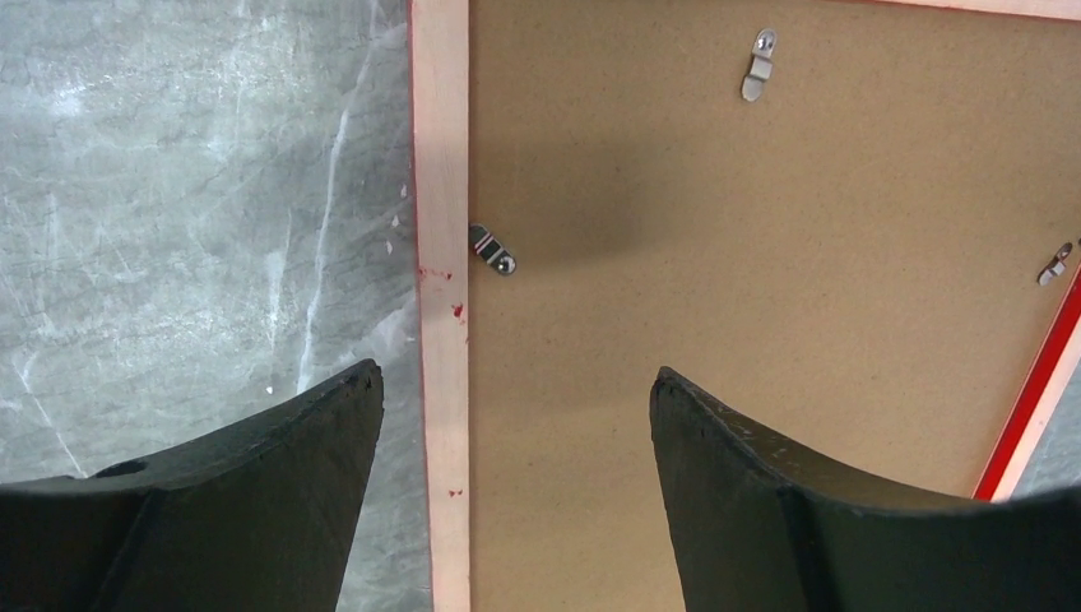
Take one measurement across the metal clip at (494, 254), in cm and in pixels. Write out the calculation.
True size ≈ 2.1 cm
Opposite edges: (469, 229), (512, 272)
Apparent size = √((512 - 469)² + (272 - 229)²) = 61 px
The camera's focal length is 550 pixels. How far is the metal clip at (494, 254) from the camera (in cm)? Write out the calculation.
Depth = focal length × true size / apparent size = 550 × 2.1 / 61 = 18.9 cm
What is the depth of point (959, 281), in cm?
25.9
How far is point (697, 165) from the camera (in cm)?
19.4
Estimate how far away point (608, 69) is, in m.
0.172
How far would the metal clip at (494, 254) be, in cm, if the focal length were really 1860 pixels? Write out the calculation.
Depth = focal length × true size / apparent size = 1860 × 2.1 / 61 = 64.0 cm
